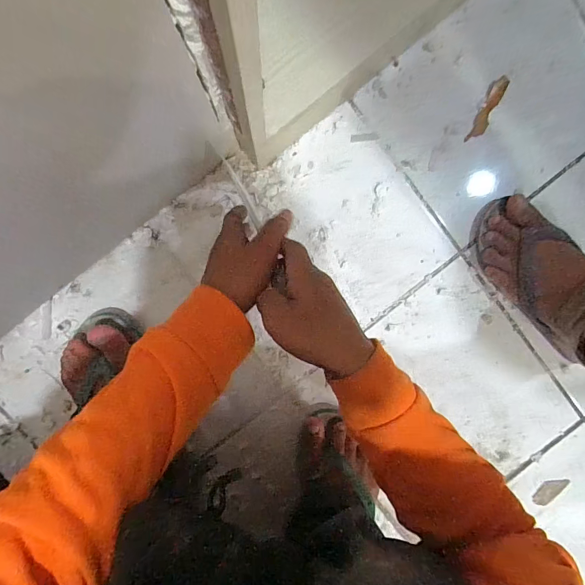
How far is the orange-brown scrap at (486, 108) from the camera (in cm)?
48.2
